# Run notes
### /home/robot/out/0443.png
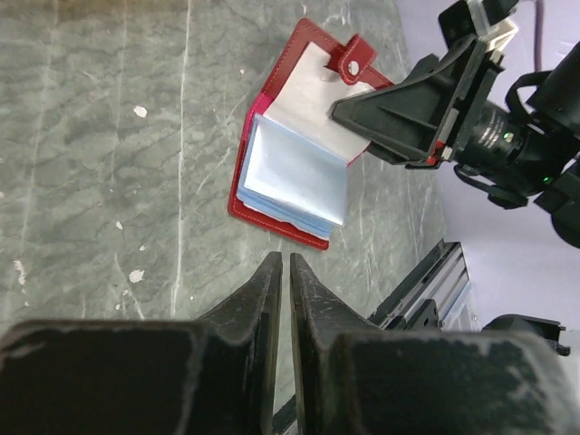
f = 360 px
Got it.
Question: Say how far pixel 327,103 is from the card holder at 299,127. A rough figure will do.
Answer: 0.03 m

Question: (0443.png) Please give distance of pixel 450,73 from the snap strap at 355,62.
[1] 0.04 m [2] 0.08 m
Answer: 2

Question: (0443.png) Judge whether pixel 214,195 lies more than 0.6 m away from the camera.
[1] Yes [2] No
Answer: 2

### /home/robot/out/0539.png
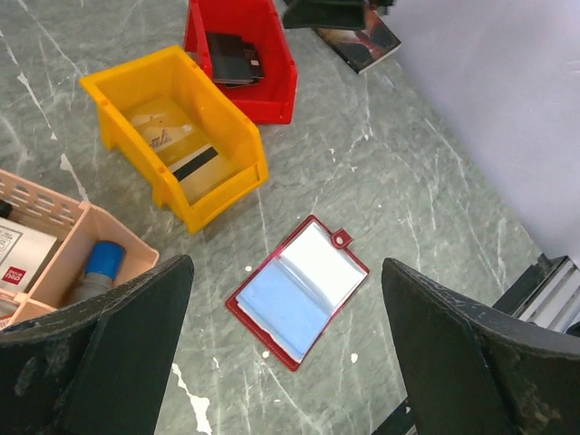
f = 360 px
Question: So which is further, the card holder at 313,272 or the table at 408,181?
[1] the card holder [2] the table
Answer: 2

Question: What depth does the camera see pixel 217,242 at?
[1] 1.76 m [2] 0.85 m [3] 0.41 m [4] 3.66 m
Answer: 3

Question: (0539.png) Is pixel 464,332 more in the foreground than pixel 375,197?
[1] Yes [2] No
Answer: 1

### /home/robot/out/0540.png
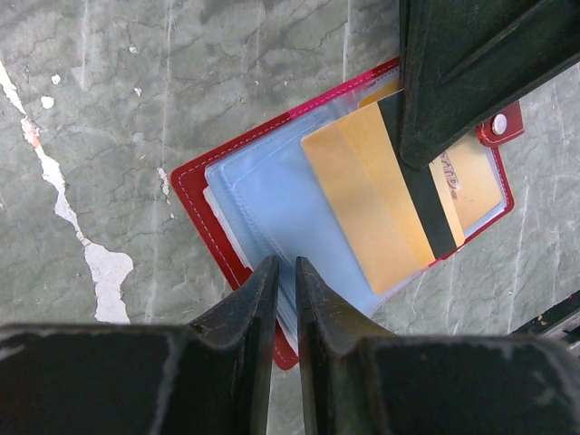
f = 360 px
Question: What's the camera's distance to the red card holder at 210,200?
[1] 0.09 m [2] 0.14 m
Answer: 2

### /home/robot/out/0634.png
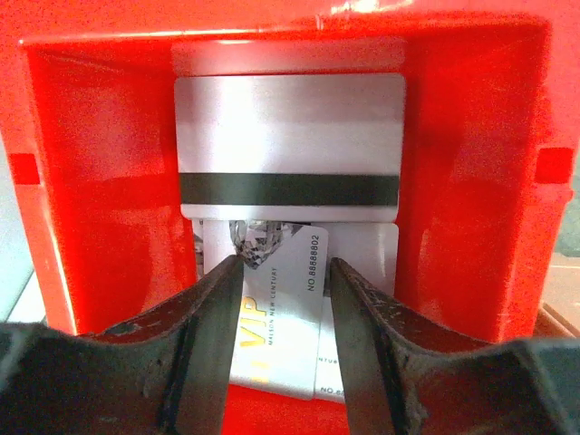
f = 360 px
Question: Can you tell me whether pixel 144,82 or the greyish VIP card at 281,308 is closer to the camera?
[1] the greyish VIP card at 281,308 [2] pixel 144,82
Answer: 2

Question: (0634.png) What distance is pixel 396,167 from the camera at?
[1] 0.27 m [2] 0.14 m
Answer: 2

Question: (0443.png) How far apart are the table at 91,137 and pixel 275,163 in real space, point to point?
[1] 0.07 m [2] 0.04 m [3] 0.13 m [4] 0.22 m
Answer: 3

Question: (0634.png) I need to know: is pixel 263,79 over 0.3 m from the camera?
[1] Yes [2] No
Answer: 2

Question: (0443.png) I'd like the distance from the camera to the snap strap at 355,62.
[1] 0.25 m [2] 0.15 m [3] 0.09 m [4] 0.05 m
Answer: 1

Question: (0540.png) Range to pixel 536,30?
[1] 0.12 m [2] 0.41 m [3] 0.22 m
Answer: 1

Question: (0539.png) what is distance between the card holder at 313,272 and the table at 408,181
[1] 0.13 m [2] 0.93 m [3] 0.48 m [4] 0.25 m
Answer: 4

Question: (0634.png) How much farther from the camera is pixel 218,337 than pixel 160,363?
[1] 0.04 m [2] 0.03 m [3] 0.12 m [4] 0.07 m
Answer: 1

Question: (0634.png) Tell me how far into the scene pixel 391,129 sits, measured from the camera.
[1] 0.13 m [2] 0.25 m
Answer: 1

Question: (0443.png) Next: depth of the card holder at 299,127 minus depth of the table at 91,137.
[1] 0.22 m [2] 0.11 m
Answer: 2

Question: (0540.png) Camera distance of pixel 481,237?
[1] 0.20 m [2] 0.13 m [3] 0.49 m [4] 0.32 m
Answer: 1

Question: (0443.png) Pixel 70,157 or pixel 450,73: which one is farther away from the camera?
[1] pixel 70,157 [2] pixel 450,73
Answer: 2

